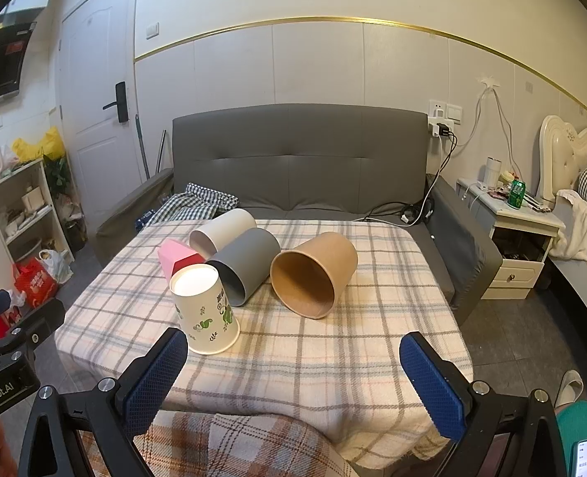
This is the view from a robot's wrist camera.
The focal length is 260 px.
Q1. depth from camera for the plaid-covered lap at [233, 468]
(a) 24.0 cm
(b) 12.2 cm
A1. b

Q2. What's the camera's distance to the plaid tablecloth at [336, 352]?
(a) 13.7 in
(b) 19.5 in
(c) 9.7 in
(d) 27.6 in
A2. c

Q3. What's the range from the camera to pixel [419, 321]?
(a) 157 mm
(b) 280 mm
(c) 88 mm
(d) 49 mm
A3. b

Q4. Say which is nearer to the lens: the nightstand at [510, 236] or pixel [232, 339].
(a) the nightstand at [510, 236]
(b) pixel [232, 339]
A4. b

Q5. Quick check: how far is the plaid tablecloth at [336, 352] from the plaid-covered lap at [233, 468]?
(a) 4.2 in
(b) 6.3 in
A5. b

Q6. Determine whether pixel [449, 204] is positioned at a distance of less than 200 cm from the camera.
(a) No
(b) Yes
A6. b

